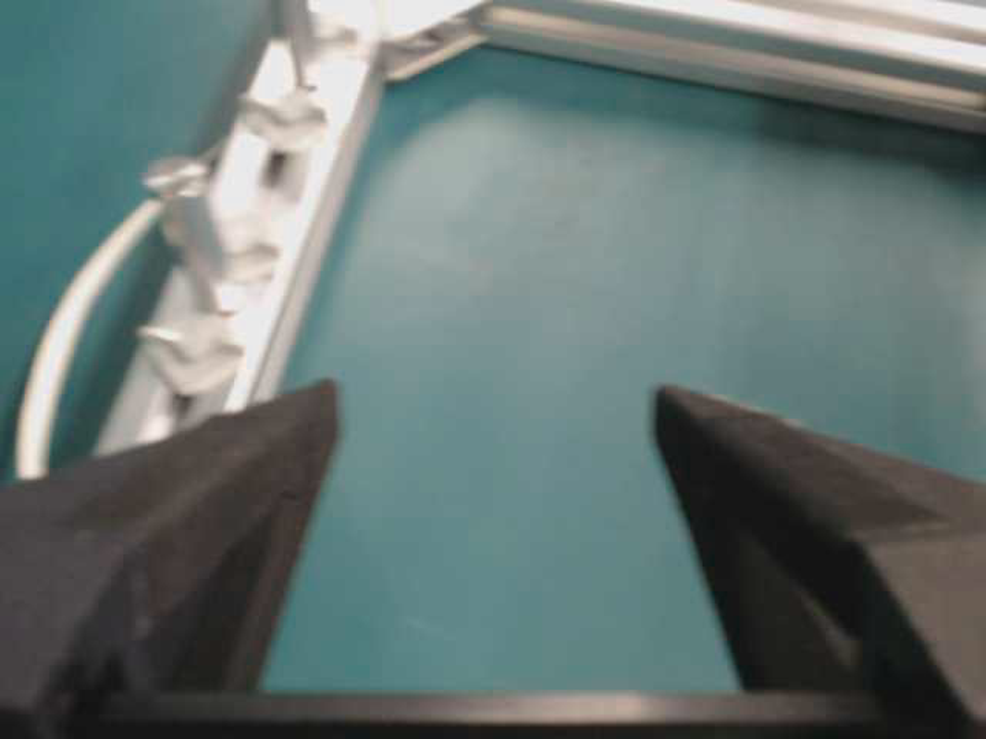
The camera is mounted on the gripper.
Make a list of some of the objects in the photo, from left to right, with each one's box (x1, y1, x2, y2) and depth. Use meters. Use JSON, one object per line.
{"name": "white tube", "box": [15, 200, 163, 479], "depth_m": 0.268}
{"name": "metal bracket", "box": [139, 314, 243, 397], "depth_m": 0.254}
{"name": "metal bracket", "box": [384, 15, 487, 82], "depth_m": 0.340}

